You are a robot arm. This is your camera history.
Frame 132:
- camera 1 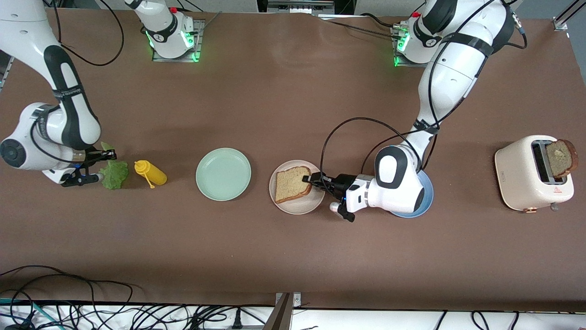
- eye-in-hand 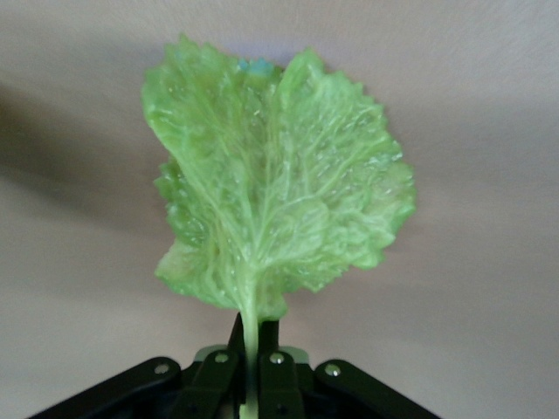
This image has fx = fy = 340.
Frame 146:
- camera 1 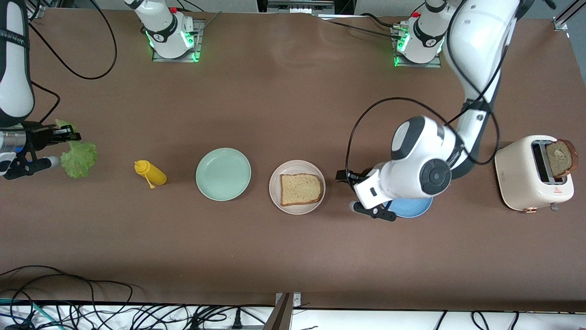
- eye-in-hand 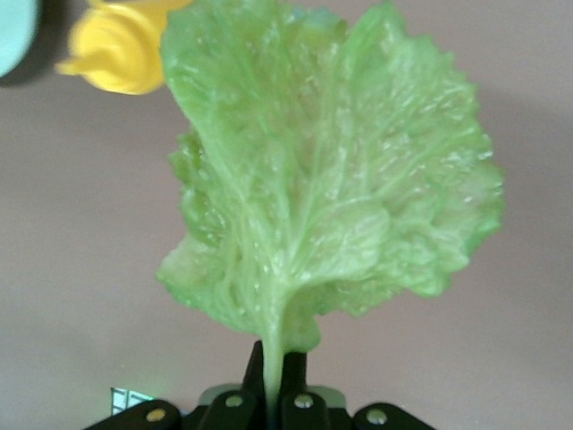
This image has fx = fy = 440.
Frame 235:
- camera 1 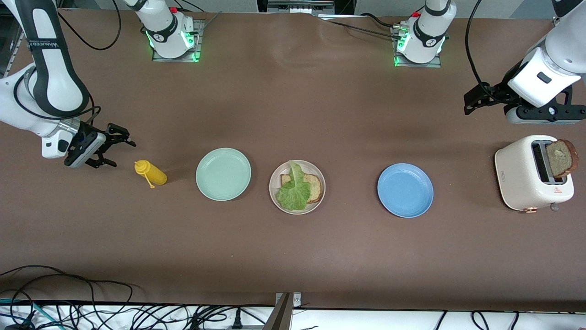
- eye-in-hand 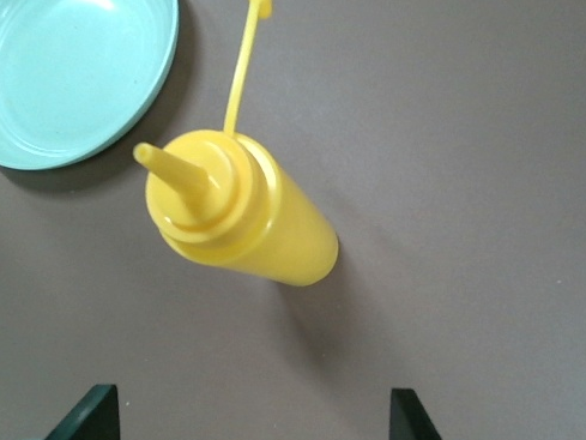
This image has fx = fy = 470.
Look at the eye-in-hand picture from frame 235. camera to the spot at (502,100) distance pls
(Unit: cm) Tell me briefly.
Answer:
Depth: 28.0 centimetres.
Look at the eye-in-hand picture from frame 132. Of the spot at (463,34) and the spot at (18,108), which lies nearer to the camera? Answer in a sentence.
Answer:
That would be the spot at (463,34).
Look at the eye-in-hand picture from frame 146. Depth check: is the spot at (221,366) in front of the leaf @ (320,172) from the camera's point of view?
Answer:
no
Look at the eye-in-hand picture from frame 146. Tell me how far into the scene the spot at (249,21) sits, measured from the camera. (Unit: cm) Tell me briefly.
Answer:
Depth: 12.9 centimetres.
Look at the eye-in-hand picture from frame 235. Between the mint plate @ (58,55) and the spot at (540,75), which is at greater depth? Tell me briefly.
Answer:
Farther: the mint plate @ (58,55)
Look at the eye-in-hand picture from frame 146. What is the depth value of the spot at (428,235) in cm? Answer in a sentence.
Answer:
I'd say 13.9 centimetres.
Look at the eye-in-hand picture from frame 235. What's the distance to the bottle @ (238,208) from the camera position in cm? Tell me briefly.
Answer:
Close to 14.4 centimetres.
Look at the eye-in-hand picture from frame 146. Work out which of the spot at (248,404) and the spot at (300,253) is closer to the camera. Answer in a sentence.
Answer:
The spot at (248,404) is closer.
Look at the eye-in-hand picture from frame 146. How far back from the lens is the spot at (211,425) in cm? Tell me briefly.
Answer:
Maybe 10.7 centimetres.
